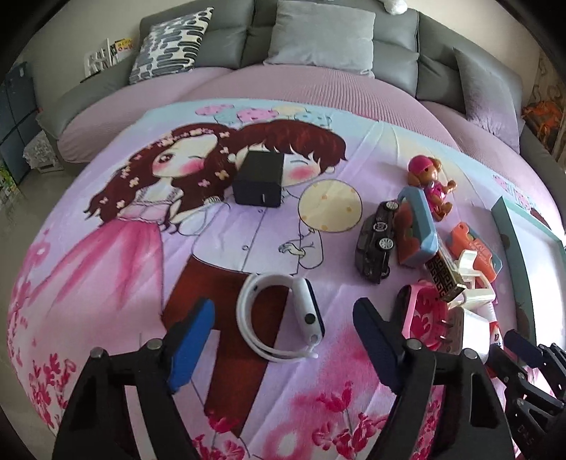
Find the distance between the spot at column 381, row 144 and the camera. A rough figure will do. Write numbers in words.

Twenty-six centimetres.

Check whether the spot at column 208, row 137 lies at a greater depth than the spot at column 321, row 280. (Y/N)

Y.

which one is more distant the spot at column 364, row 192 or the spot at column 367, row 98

The spot at column 367, row 98.

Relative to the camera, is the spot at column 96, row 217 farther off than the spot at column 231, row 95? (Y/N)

N.

